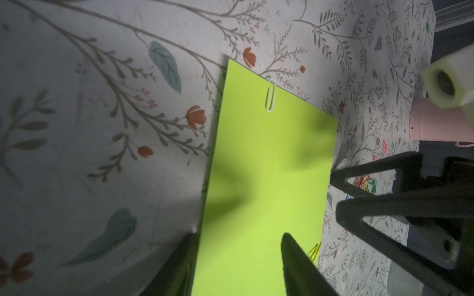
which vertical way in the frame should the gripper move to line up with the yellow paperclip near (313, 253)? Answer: down
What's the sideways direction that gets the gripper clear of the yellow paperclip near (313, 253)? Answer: left
